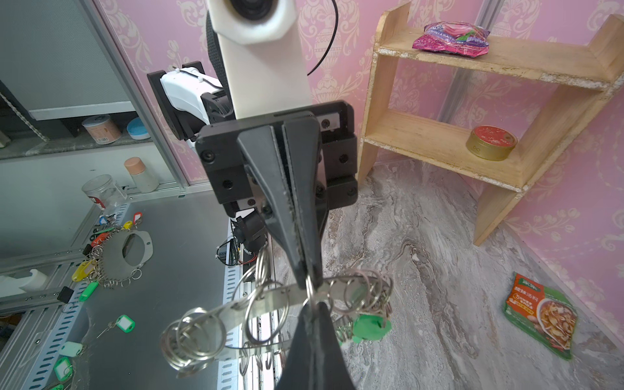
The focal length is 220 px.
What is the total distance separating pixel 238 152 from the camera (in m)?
0.13

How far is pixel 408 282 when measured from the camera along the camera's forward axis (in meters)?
0.56

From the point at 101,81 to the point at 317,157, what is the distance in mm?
821

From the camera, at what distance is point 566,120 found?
41.3 centimetres

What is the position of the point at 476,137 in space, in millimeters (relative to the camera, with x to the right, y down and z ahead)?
(416, -125, 561)

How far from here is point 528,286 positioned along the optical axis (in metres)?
0.54

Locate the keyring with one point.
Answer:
(236, 309)

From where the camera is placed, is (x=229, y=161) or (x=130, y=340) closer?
(x=229, y=161)

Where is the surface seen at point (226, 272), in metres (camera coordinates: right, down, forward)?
(-0.235, 0.207, 0.585)

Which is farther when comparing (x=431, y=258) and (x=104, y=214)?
(x=104, y=214)

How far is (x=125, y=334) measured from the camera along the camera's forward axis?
0.49 metres

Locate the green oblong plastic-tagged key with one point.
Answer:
(370, 329)

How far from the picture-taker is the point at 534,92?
0.58m

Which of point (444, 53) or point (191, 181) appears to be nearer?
point (444, 53)

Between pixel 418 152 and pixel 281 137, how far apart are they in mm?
540

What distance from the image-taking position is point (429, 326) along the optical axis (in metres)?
0.50

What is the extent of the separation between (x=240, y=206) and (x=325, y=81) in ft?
2.08

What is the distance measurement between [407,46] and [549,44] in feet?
0.99

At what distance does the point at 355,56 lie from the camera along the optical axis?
66.3 centimetres
